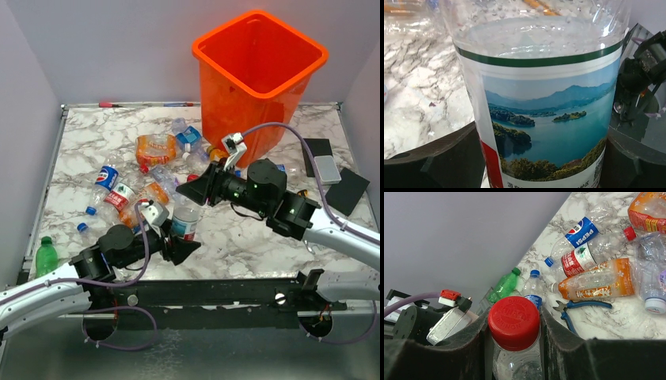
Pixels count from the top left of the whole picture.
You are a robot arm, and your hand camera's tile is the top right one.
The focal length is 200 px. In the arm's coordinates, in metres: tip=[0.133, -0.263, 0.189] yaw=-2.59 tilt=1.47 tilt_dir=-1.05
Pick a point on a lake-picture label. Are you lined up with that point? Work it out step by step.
Lake-picture label: pixel (547, 122)
Spot straight below the gripper: (499, 172)
Offset right in the picture ≈ -0.021 m, after correcting for the viewing angle (in raw pixels, the point is right of the landing spot)
Offset up in the picture ≈ -0.039 m, after correcting for the viewing angle (in raw pixels, the point is above the landing spot)
Picture right, in the arm's axes = (cos(yaw), sin(yaw)) = (cos(-2.59), sin(-2.59)) = (-0.852, -0.524)
Picture up, in the arm's axes = (-sin(yaw), cos(yaw)) = (0.524, -0.852)
Move = offset right * picture right + offset up * picture up = -0.021 * (-0.852, -0.524) + (-0.039) * (0.524, -0.852) = (-0.003, 0.044) m
Goal = tip + move = (0.133, -0.263) + (-0.003, 0.044) = (0.130, -0.219) m
Distance to move = sqrt((-0.003)^2 + 0.044^2) = 0.044 m
Lined up (within 0.02 m)? 0.044 >= 0.02, so no
